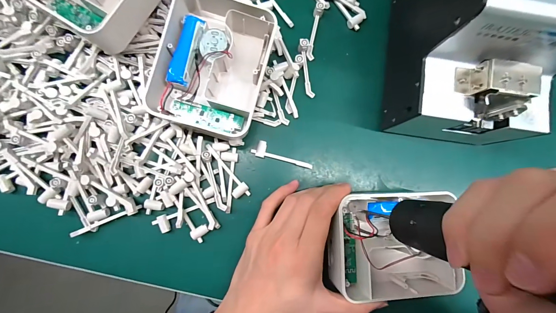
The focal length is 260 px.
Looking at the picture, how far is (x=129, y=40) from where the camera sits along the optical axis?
27.1 centimetres

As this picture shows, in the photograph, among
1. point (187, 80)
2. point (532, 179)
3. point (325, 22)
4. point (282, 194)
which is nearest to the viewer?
point (532, 179)

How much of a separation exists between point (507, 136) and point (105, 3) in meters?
0.43

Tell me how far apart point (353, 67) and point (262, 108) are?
0.12 meters

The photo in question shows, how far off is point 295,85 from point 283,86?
16 millimetres

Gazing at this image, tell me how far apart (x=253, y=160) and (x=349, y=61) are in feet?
0.55

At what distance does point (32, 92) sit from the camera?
27.3 centimetres

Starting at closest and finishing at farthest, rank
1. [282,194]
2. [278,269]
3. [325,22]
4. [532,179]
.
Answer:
[532,179]
[278,269]
[282,194]
[325,22]

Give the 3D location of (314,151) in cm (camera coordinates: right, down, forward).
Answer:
(4.2, -0.6, 30.5)

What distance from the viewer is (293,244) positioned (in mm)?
236

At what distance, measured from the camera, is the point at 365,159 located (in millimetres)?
308

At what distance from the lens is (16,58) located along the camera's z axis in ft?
0.90

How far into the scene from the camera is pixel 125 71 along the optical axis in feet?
0.92

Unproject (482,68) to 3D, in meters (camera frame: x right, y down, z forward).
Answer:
(0.175, -0.075, 0.225)

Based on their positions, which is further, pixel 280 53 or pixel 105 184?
pixel 280 53

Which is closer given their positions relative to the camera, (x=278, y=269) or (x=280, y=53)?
(x=278, y=269)

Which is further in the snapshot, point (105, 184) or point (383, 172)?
point (383, 172)

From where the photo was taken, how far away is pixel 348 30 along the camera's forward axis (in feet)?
1.06

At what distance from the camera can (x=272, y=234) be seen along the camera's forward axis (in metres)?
0.26

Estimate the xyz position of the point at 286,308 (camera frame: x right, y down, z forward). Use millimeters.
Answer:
(7, 133, 230)

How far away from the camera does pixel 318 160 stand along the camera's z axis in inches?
11.98

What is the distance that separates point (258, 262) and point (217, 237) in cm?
6.3

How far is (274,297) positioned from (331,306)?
5.6cm
